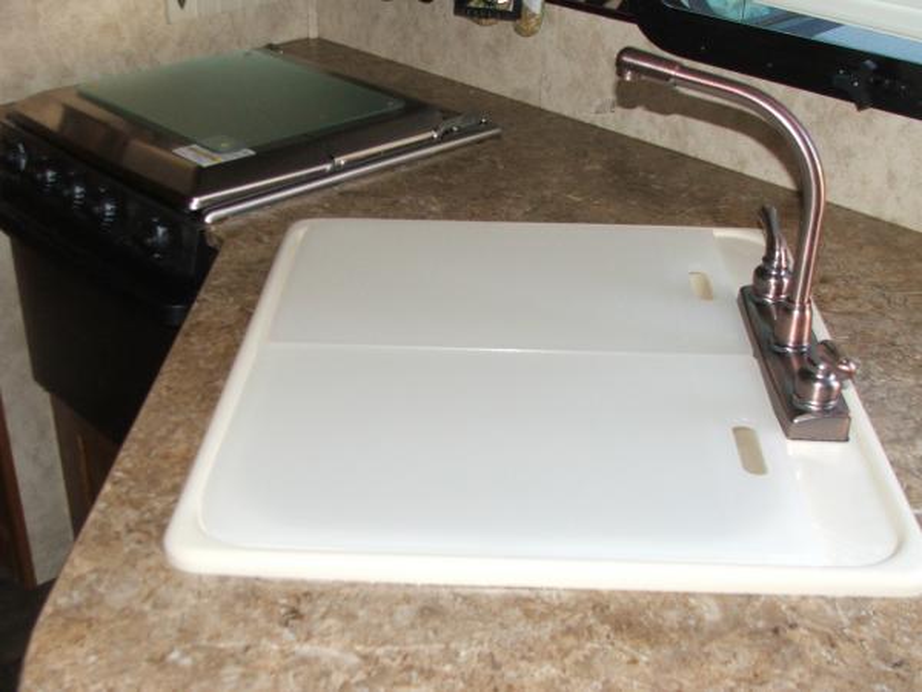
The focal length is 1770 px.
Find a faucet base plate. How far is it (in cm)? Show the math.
Position in the image: (786, 379)
Edges: (739, 289), (824, 440)
Span in pixels = sqrt((824 - 739)**2 + (440 - 289)**2) = 173 px
Real span ~ 15.7 cm
Depth = focal length * real span / span in pixels = 1770 * 15.7 / 173 = 160.6 cm
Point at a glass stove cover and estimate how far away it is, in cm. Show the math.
Position in the image: (240, 100)
Edges: (80, 91), (403, 103)
Span in pixels = sqrt((403 - 80)**2 + (103 - 91)**2) = 323 px
Real span ~ 40.7 cm
Depth = focal length * real span / span in pixels = 1770 * 40.7 / 323 = 223.0 cm
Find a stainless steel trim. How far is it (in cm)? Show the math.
Position in the image: (352, 171)
Edges: (205, 217), (497, 128)
Span in pixels = sqrt((497 - 205)**2 + (217 - 128)**2) = 305 px
Real span ~ 37.5 cm
Depth = focal length * real span / span in pixels = 1770 * 37.5 / 305 = 217.6 cm
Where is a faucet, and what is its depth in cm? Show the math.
Position in the image: (773, 279)
Edges: (715, 76), (832, 439)
Span in pixels = sqrt((832 - 715)**2 + (439 - 76)**2) = 381 px
Real span ~ 34.2 cm
Depth = focal length * real span / span in pixels = 1770 * 34.2 / 381 = 158.9 cm
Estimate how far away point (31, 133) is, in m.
2.17
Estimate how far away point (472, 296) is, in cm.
176.1
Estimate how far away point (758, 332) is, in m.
1.68
